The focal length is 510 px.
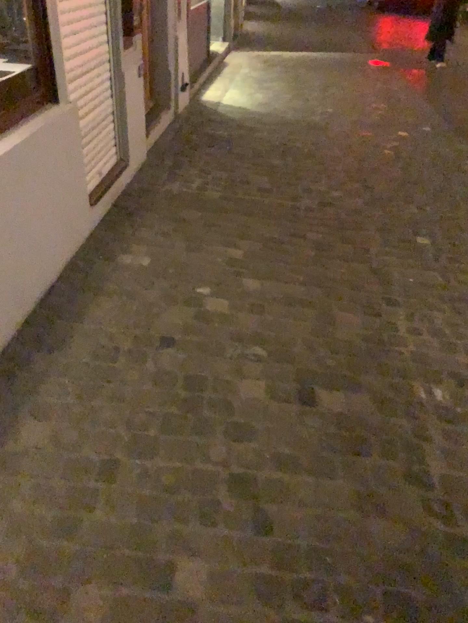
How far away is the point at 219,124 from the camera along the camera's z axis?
4.82m

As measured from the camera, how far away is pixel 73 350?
6.36 feet

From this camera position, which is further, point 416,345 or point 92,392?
point 416,345

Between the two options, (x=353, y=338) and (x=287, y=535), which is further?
(x=353, y=338)

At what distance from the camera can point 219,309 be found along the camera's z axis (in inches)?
89.7

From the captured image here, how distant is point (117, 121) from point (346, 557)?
273cm

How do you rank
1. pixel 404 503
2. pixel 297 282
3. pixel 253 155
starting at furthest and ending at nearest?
pixel 253 155 → pixel 297 282 → pixel 404 503

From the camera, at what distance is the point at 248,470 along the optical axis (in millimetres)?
1563

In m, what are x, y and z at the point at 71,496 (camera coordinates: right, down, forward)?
(-0.45, 0.53, 1.43)

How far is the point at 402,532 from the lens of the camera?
1.44 m

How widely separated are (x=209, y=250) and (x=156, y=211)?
0.55 m

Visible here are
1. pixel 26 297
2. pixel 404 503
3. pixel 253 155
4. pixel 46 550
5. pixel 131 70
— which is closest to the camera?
pixel 46 550

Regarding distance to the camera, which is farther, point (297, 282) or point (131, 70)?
point (131, 70)

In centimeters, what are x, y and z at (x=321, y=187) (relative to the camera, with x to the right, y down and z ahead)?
(64, -85, 369)

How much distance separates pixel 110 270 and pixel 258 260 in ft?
2.52

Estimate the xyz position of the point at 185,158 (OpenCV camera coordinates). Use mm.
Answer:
(-366, -1125, 3928)

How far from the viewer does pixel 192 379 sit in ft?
6.15

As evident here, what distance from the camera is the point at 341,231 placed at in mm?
3111

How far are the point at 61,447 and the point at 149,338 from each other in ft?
1.98

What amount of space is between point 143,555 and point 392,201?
2.99 meters

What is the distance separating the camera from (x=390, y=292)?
8.35 ft

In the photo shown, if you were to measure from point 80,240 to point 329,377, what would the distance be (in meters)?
1.44

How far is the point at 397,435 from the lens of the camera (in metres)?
1.75
